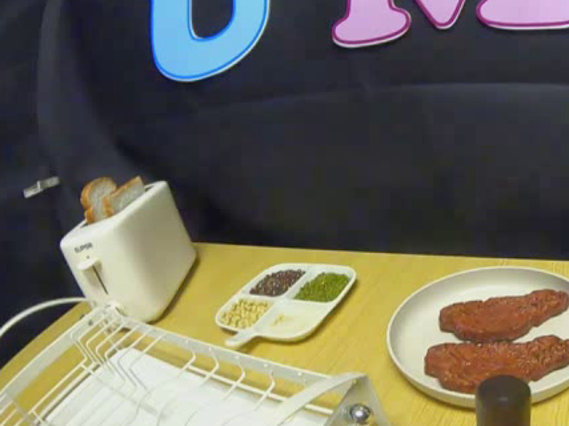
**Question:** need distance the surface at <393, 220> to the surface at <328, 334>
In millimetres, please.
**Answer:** Somewhere around 273 mm.

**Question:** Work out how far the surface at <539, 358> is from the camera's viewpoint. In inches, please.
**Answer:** I'd estimate 10.6 in.

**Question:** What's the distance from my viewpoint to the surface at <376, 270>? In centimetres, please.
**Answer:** I'd estimate 54.2 cm.

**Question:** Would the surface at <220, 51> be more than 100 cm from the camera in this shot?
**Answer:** No

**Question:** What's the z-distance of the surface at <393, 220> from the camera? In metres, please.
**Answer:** I'd estimate 0.645 m.

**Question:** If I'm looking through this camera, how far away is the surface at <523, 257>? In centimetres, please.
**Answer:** Somewhere near 54.9 cm.

